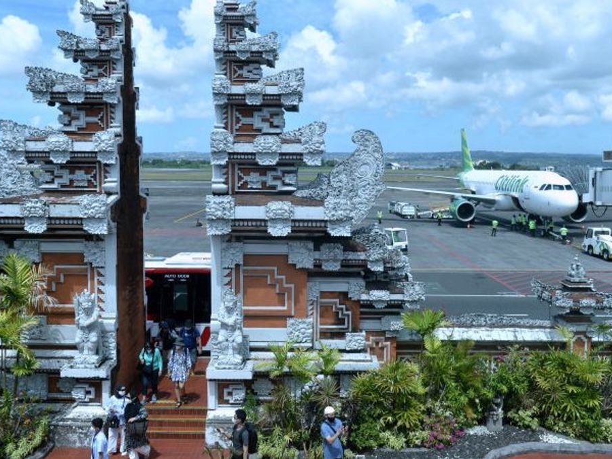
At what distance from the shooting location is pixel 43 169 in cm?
1334

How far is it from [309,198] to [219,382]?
152 inches

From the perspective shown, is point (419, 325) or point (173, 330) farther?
point (173, 330)

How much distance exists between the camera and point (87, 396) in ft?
40.9

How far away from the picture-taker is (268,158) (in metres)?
12.7

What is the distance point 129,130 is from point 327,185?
4521 millimetres

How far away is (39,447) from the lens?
454 inches

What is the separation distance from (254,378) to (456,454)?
3.84 m

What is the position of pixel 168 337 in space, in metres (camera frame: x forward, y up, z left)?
(15.16, -2.46, 3.13)

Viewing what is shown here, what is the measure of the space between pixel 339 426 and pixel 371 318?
2947 millimetres

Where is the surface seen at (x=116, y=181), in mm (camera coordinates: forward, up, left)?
(13039, 930, 3700)

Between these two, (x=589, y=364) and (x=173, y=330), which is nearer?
(x=589, y=364)

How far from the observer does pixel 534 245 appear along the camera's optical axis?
46648mm

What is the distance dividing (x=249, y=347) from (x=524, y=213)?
49590mm

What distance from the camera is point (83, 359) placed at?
39.9 ft

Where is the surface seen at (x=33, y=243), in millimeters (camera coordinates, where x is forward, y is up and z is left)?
(12666, -258, 5161)

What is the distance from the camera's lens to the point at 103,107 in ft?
43.8

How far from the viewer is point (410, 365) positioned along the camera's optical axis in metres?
11.6

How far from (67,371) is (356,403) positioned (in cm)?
526

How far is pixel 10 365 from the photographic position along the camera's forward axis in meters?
12.5
